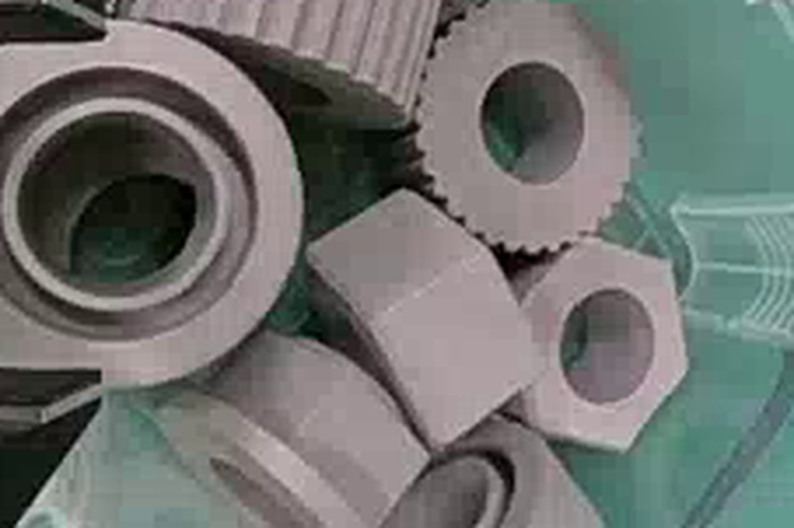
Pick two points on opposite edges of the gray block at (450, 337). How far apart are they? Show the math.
Actual size ≈ 8.5 cm
Endpoints: (355, 218), (503, 404)
Size in pixels = sqrt((503 - 355)^2 + (404 - 218)^2) = 238 px
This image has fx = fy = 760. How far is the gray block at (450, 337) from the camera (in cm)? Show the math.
Depth = focal length * actual size / size in pixels = 760 * 8.5 / 238 = 27.1 cm
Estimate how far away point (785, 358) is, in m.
0.320
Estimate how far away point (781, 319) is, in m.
0.335
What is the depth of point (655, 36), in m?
0.307
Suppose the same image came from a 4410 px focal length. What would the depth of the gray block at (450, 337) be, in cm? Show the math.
Depth = focal length * actual size / size in pixels = 4410 * 8.5 / 238 = 157.5 cm
